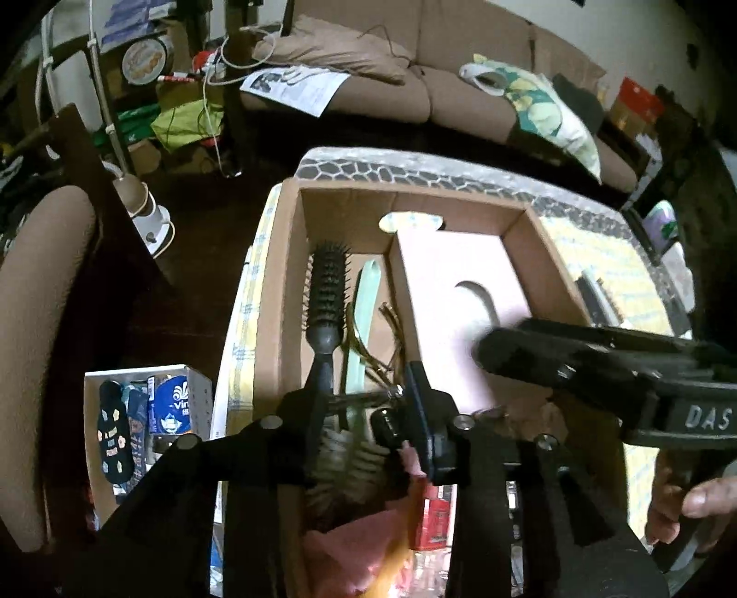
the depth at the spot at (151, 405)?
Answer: 0.328 metres
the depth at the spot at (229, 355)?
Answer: 0.228 metres
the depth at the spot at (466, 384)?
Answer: 0.185 metres
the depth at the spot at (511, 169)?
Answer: 0.894 metres
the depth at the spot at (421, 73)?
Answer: 0.862 metres
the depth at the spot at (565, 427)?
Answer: 0.171 metres
